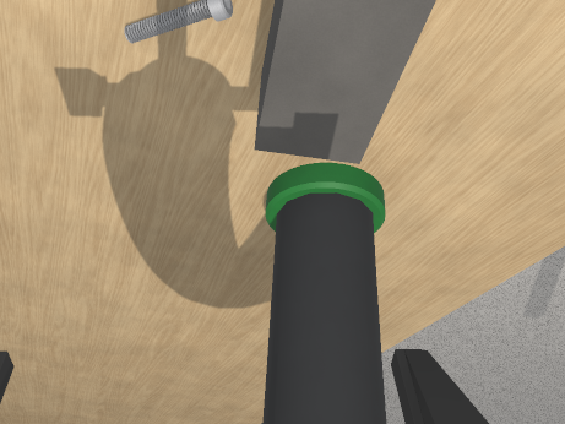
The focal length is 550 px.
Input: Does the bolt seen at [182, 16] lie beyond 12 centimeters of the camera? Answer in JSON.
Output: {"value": true}
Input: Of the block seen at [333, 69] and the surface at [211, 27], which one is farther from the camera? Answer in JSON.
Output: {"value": "surface at [211, 27]"}
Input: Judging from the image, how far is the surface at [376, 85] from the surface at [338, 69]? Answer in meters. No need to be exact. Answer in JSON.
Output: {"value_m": 0.02}
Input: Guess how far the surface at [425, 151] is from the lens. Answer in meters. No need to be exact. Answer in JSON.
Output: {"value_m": 0.38}
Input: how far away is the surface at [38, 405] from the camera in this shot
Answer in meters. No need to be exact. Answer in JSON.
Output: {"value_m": 1.08}
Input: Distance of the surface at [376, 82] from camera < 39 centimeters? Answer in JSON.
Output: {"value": true}
